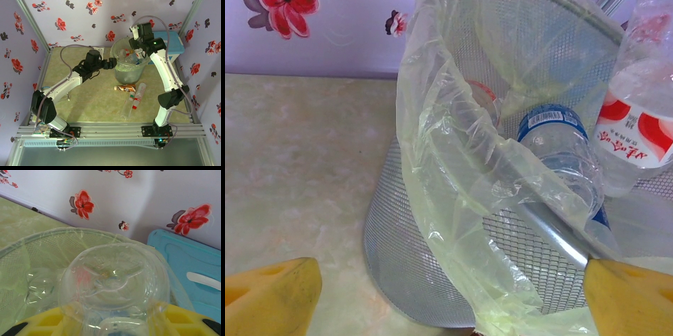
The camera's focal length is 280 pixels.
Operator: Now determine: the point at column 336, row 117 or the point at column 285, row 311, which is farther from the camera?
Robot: the point at column 336, row 117
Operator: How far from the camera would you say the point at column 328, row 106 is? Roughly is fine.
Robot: 426 mm
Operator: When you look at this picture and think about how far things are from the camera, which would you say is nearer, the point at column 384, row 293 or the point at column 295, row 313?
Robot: the point at column 295, row 313
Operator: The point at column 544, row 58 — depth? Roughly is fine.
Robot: 267 mm
